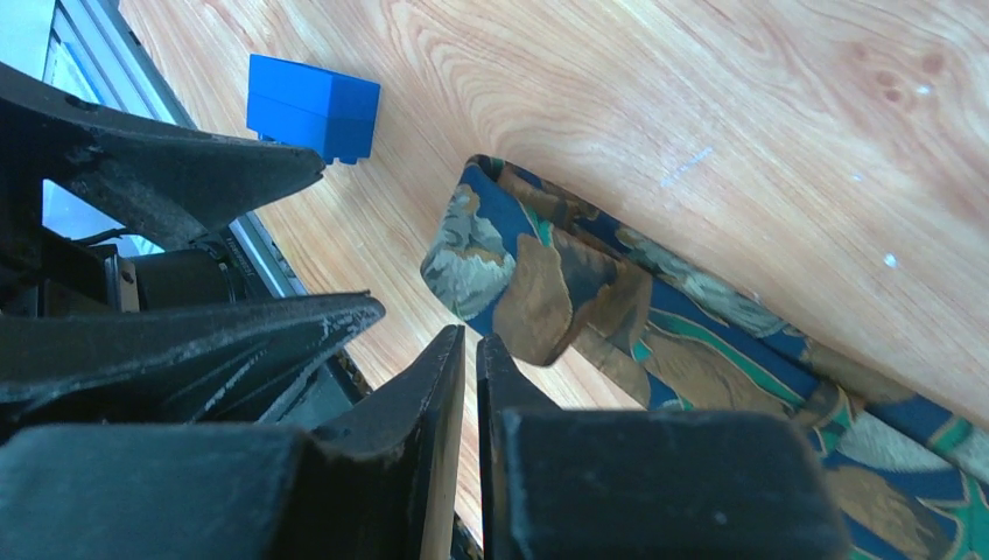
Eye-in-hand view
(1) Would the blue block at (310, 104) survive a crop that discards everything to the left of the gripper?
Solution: no
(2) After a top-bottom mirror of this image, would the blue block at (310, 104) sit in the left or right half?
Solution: left
